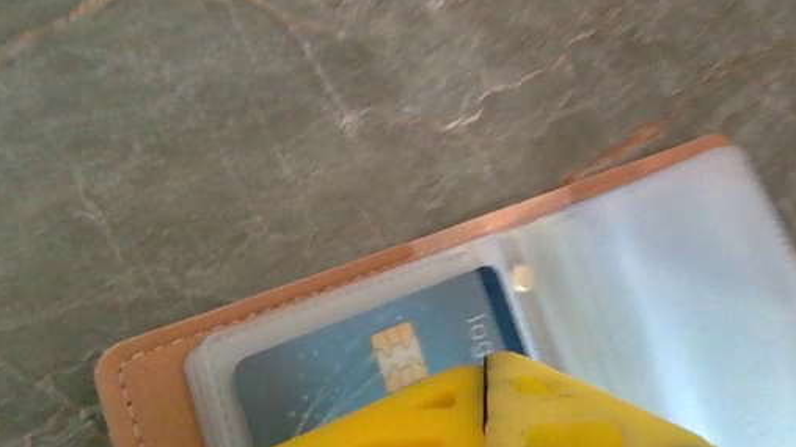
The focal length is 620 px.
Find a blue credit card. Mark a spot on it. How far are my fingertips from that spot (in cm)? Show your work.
Where the fingertips would meet: at (496, 389), depth ≈ 9.4 cm
Blue credit card: at (302, 383), depth ≈ 10.7 cm
Ahead = object depth − fingertip depth = 10.7 − 9.4 = 1.3 cm
Right of the fingertips ≈ -3.4 cm
Down from the fingertips ≈ 0.4 cm
Distance = √(ahead² + right² + down²) = √(1.3² + (-3.4)² + 0.4²) = 3.7 cm
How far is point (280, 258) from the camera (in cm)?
12.0
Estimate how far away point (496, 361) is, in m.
0.088
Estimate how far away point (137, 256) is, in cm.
10.9
